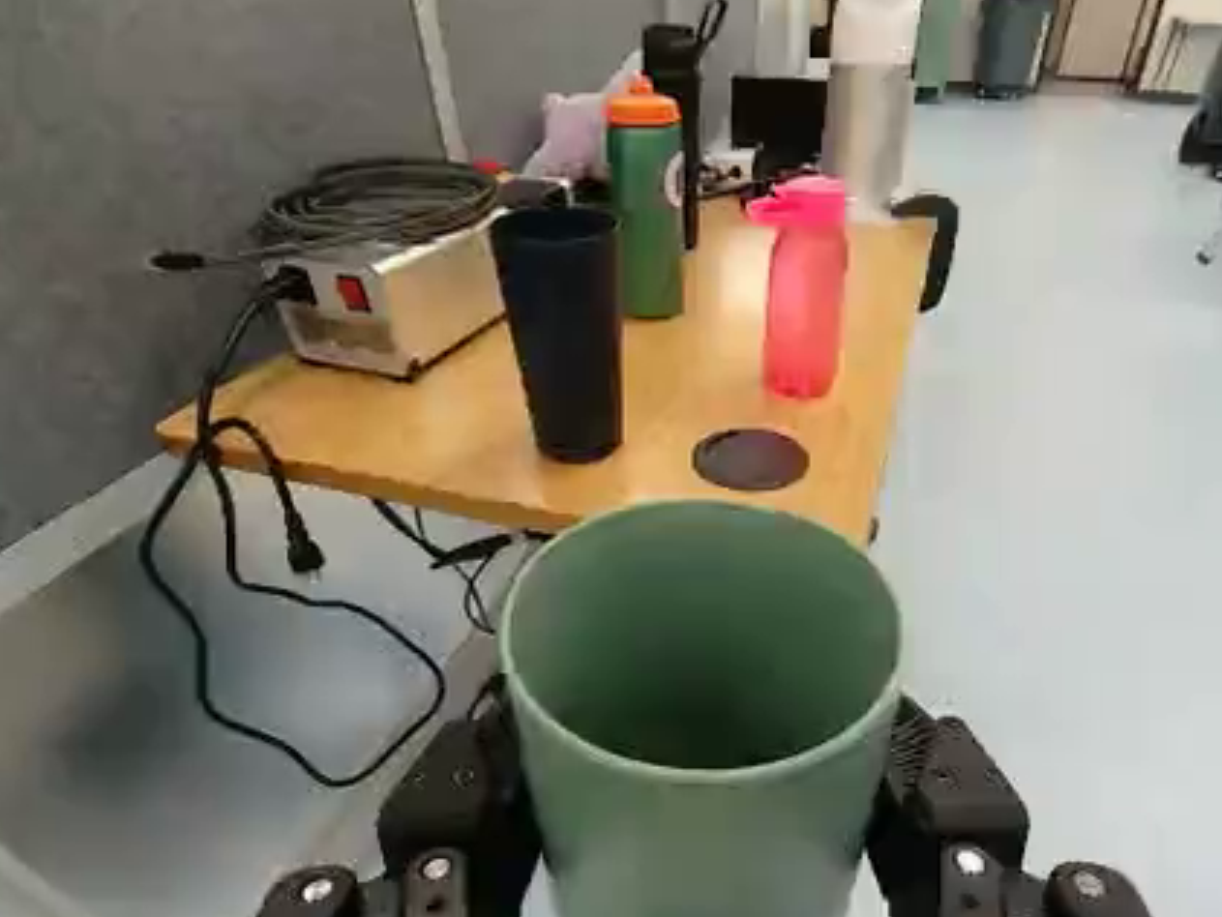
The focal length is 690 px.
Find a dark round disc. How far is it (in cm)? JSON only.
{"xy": [747, 459], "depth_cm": 55.2}
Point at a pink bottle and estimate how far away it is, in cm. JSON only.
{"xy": [805, 306], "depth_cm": 58.7}
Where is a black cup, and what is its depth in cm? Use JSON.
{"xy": [561, 332], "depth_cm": 47.1}
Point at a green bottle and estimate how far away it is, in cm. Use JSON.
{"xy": [645, 219], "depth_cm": 69.7}
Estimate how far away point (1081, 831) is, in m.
1.053
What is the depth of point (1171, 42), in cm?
640.7
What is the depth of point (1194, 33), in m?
6.286
